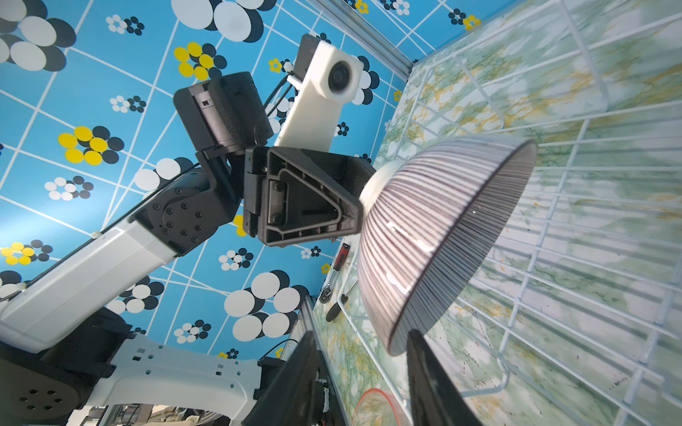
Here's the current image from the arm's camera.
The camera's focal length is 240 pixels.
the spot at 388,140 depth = 25.1 inches
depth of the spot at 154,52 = 20.4 inches
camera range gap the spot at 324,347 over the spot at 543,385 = 13.3 inches
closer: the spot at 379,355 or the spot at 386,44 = The spot at 379,355
